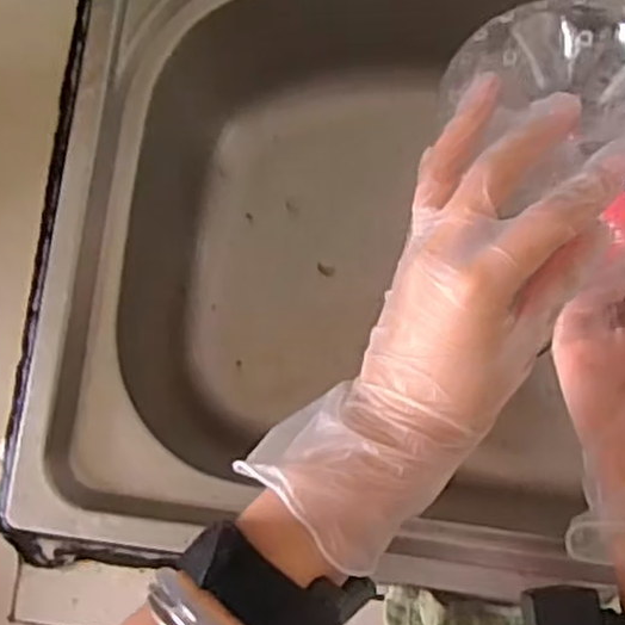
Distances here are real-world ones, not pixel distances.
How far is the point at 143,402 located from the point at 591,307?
0.896 ft

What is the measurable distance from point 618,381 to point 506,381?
0.392ft

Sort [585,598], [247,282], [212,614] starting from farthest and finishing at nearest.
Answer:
1. [247,282]
2. [585,598]
3. [212,614]

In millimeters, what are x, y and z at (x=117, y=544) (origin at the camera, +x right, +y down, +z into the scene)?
(-111, 133, 478)

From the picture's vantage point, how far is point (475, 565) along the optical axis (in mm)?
464

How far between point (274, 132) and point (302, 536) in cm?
42.6

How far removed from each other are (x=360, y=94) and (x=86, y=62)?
23.5 cm

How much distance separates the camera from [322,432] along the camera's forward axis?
31.3 centimetres

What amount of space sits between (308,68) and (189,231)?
16.5 centimetres

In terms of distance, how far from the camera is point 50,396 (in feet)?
1.60

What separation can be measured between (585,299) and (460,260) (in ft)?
0.45

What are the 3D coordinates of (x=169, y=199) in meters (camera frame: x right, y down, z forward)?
(-0.097, -0.077, 0.579)

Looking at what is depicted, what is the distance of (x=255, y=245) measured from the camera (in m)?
0.66

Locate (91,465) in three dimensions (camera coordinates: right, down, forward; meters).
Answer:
(-0.130, 0.091, 0.496)

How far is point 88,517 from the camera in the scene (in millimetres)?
475

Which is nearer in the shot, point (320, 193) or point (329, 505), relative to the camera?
point (329, 505)

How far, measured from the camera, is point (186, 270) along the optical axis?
2.033ft

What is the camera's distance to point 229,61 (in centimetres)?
63.7

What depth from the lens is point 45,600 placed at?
0.48m

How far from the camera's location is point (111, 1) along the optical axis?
0.51 metres

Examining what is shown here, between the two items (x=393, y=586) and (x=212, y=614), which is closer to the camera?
(x=212, y=614)

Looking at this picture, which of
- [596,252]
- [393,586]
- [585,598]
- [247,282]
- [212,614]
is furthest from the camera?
[247,282]
